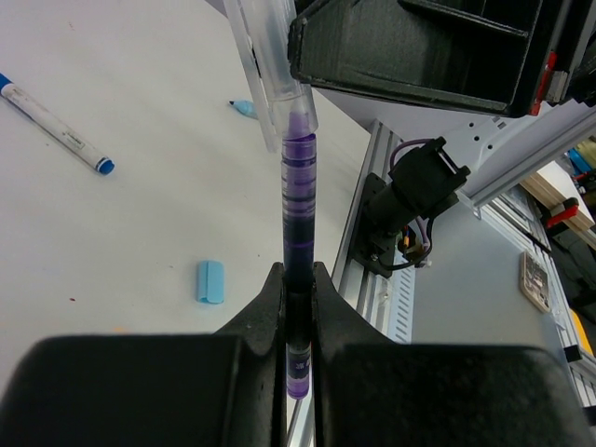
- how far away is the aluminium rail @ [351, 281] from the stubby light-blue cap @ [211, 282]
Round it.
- About 19cm.
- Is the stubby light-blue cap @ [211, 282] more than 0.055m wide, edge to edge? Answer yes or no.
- No
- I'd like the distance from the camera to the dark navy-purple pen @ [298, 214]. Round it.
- It's 11cm away.
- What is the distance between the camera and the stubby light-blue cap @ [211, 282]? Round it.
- Estimated at 33cm.
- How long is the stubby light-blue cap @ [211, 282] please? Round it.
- 4cm, roughly.
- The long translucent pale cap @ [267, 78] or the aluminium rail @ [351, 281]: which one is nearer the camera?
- The long translucent pale cap is nearer the lens.
